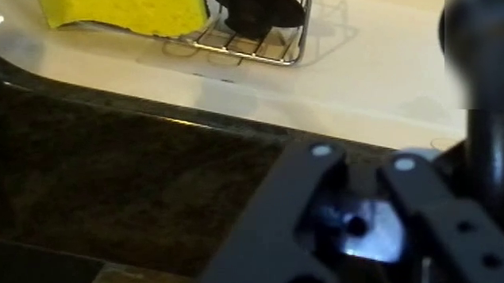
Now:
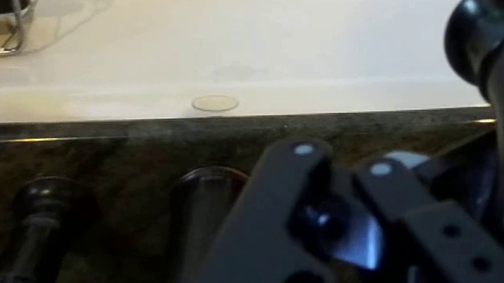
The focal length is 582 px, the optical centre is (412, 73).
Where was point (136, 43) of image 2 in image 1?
[381, 75]
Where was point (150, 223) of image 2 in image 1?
hidden
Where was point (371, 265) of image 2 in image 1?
on the gripper
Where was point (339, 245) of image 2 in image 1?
on the gripper
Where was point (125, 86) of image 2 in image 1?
[375, 114]
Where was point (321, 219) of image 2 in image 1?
on the gripper
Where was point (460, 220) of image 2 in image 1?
on the gripper
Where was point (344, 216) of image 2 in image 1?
on the gripper
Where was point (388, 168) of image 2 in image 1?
on the gripper
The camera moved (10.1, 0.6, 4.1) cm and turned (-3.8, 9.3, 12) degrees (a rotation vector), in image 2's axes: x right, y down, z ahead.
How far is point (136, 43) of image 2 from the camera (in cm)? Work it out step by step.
Same point in image 1: (381, 75)
Lens distortion: small
With the camera's turn undone = (381, 75) rotated by (3.8, -9.3, -12) degrees = (282, 53)
Shift in x = 282 - 136 = 146 px
Pixels from centre = 282 - 412 = -130 px
Depth = (focal length * move right - pixels from centre * move ahead) / shift = (582 * 10.1 - (-130) * 4.1) / 146 = (5878.2 - (-533)) / 146 = 6411.2 / 146 = 43.9 cm
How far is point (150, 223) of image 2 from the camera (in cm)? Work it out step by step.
Same point in image 1: hidden, so can't triangulate
Depth ≈ 40.1 cm
